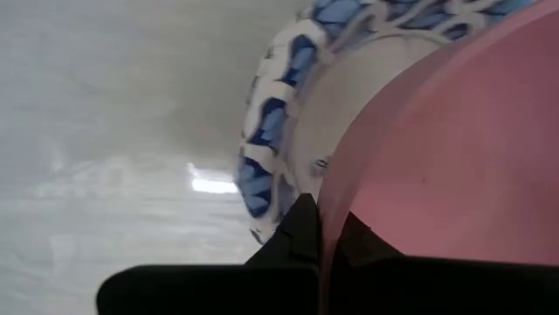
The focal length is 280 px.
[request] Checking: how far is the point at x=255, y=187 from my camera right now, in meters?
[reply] 0.133 meters.
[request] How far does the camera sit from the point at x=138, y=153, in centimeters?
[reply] Roughly 16.7 centimeters.
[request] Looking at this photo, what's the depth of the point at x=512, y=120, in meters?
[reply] Around 0.117 meters.
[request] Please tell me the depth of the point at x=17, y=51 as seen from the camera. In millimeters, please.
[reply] Around 139 millimeters.
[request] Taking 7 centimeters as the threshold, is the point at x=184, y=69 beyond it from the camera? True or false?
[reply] true
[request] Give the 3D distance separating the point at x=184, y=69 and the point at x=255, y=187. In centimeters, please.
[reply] It's about 8.4 centimeters.
